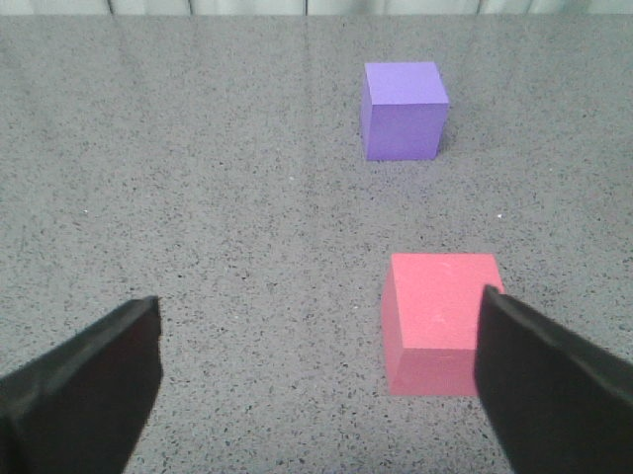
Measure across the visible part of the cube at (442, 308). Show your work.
Real span ≈ 8.0 cm
Edge pixels: (442, 254), (442, 394)
Span in the image = 394 − 254 = 140 px
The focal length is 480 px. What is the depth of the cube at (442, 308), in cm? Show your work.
Depth = focal length × real span ÷ span in the image = 480 × 8.0 ÷ 140 = 27.4 cm
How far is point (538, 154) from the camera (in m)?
0.431
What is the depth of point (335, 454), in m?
0.265
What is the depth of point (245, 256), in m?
0.355
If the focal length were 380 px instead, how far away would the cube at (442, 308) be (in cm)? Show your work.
Depth = focal length × real span ÷ span in the image = 380 × 8.0 ÷ 140 = 21.7 cm
